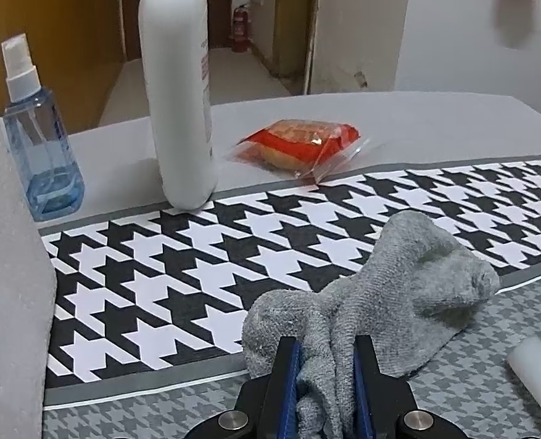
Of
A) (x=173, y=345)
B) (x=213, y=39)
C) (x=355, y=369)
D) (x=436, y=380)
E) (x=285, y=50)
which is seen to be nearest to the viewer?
(x=355, y=369)

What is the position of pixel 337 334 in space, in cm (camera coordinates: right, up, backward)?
(2.2, -3.8, -12.1)

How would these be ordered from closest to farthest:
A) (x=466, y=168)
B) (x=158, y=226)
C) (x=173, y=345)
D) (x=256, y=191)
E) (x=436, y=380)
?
(x=436, y=380) → (x=173, y=345) → (x=158, y=226) → (x=256, y=191) → (x=466, y=168)

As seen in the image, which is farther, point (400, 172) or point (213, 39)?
point (213, 39)

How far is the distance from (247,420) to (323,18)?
1.983 m

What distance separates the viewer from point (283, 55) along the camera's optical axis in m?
2.613

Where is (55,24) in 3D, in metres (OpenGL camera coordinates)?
(-0.979, 0.869, -1.330)

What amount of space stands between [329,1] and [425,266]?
6.002 ft

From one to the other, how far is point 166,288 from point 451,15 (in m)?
1.353

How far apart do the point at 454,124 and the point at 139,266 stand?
337 millimetres

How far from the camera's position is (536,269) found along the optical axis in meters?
0.199

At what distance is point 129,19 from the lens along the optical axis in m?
3.068

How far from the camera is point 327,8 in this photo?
65.29 inches

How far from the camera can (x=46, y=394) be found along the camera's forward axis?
144 mm

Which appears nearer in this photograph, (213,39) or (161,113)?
(161,113)

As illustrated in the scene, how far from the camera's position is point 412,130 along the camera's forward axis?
34.2 centimetres

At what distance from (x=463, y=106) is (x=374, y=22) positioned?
1086 millimetres

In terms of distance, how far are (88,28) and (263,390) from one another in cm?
247.7

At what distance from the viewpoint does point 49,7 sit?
4.006ft

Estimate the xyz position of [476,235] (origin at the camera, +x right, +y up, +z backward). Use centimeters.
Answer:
(13.5, -0.9, -22.3)

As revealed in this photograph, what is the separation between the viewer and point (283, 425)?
0.079 m

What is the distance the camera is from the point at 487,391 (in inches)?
5.53

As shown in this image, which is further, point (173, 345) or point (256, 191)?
point (256, 191)
